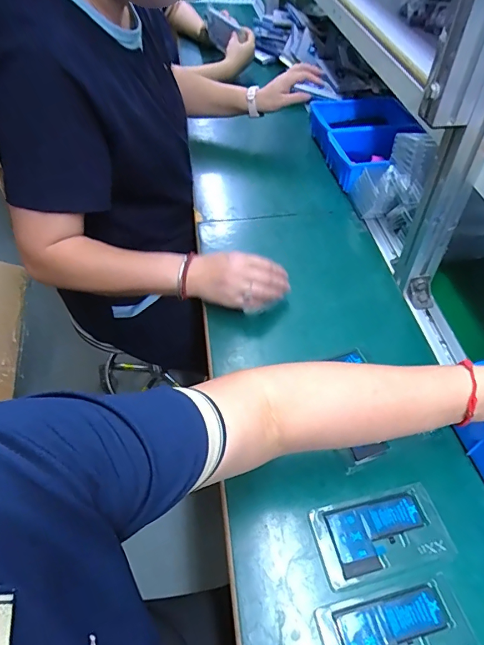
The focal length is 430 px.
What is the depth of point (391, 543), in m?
0.42
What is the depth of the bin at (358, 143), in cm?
85.4
